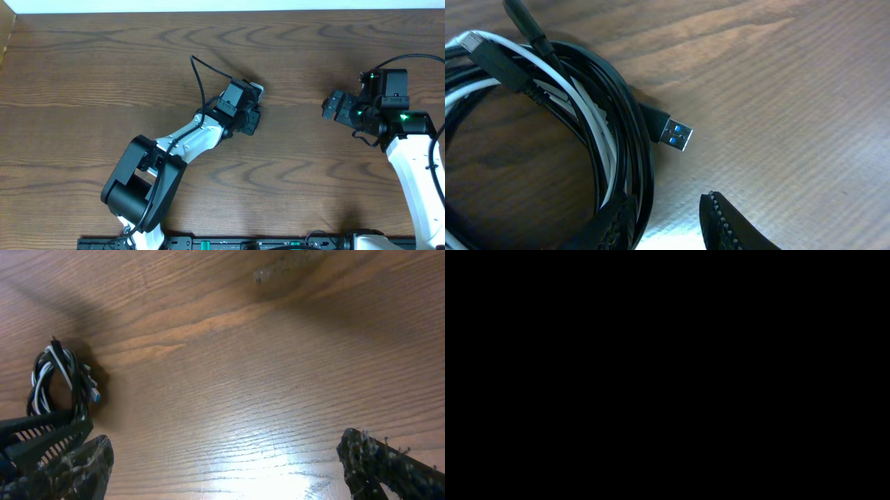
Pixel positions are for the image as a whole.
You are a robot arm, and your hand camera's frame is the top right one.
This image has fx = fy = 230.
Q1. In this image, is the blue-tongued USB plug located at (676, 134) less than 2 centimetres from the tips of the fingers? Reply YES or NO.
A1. NO

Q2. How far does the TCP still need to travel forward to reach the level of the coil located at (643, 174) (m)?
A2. about 0.013 metres

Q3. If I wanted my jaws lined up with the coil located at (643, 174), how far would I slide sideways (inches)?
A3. left by 0.4 inches

